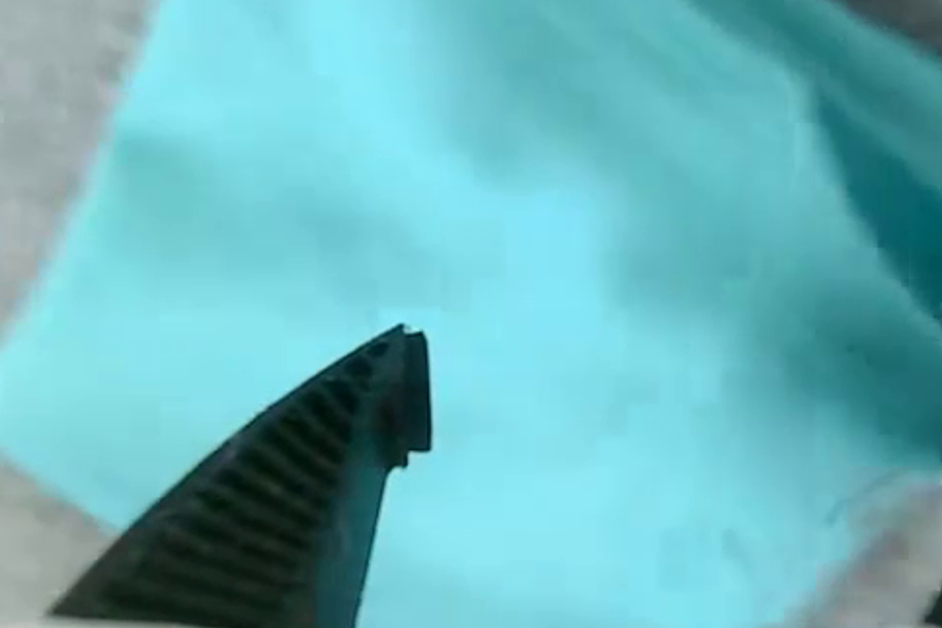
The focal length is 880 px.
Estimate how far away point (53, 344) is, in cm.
24.5
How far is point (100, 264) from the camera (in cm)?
22.7
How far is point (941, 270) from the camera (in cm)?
13.1
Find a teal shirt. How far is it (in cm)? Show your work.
Pixel: (521, 229)
Edge pixels: (131, 73), (876, 529)
Apparent span = √((876 − 131)² + (529 − 73)²) = 873 px
Physical span ≈ 18.0 cm
Depth = focal length × physical span ÷ apparent span = 880 × 18.0 ÷ 873 = 18.1 cm
